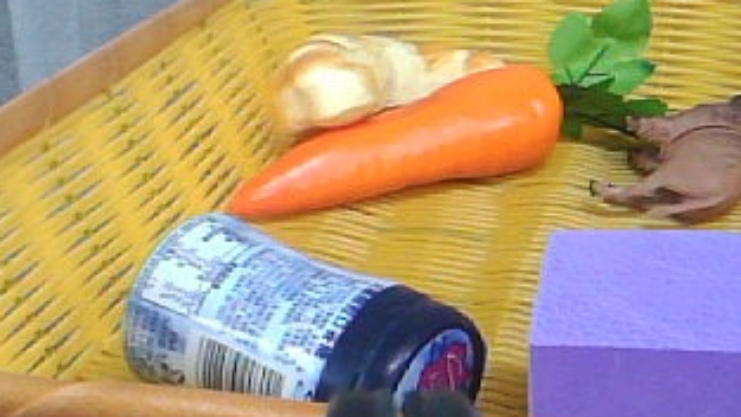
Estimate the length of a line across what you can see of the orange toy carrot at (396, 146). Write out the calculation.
Physical span ≈ 12.8 cm
Edges: (242, 185), (558, 106)
Span in pixels = sqrt((558 - 242)^2 + (185 - 106)^2) = 326 px
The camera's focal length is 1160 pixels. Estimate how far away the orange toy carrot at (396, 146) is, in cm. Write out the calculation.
Distance = focal length * physical span / span in pixels = 1160 * 12.8 / 326 = 45.5 cm
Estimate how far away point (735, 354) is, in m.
0.22
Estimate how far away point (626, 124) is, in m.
0.47
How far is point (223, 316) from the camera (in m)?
0.27
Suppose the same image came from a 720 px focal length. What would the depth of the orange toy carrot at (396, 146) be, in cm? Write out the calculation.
Distance = focal length * physical span / span in pixels = 720 * 12.8 / 326 = 28.3 cm
